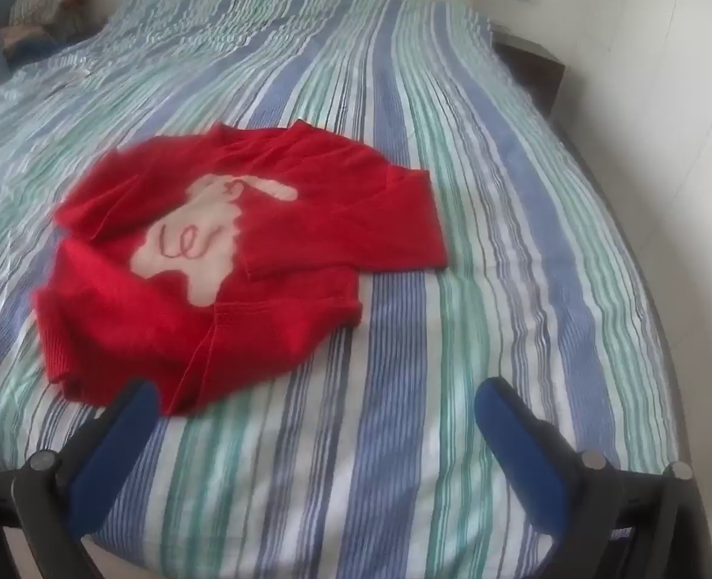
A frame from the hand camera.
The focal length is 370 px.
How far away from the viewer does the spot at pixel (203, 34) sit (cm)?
99.3
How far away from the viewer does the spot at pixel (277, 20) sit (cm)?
110.7
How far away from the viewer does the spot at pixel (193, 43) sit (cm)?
91.8
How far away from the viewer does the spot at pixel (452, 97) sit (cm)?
66.7
